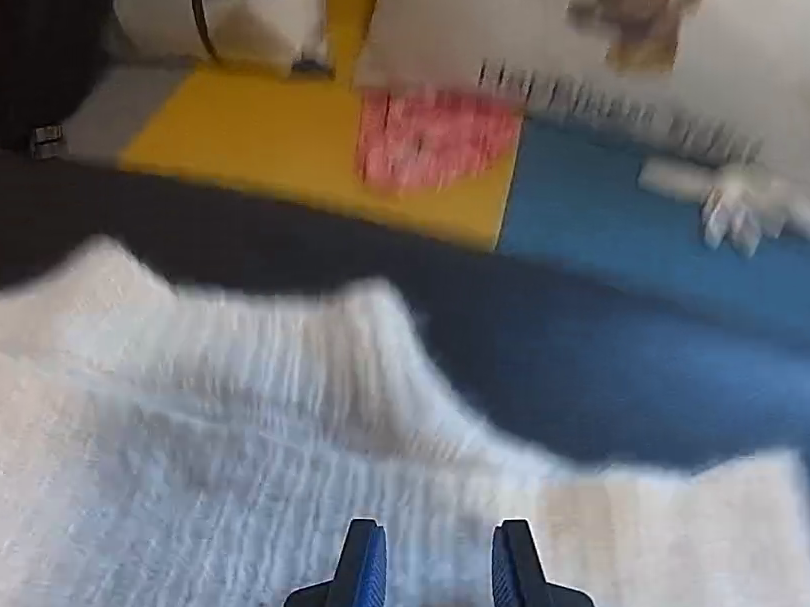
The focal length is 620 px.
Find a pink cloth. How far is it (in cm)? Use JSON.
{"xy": [437, 136], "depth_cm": 52.1}
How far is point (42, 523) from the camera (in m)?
0.132
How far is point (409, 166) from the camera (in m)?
0.505
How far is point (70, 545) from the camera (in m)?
0.130
